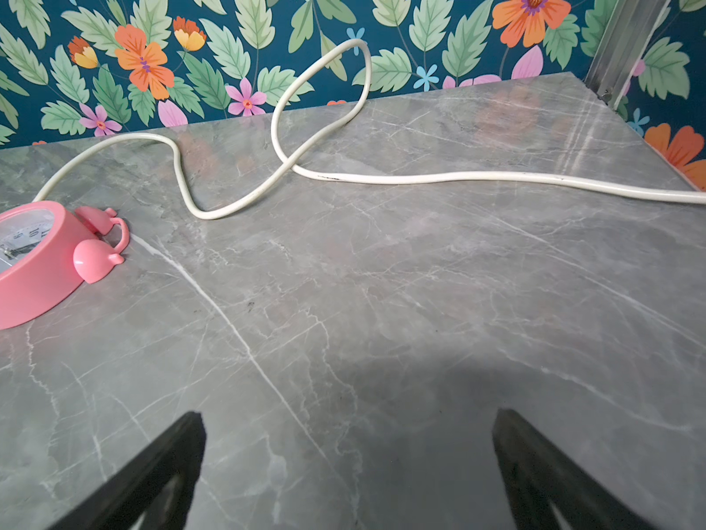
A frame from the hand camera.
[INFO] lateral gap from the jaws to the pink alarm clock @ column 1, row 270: left 274 millimeters
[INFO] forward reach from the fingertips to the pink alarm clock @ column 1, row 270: 144 millimeters
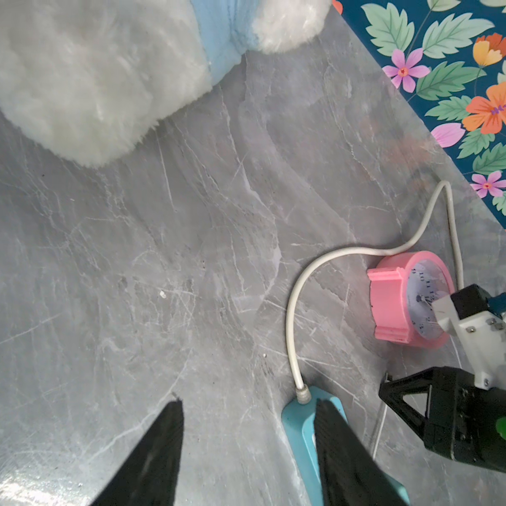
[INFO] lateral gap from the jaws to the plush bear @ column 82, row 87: left 75 millimeters
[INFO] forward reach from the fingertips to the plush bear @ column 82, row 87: 78 millimeters
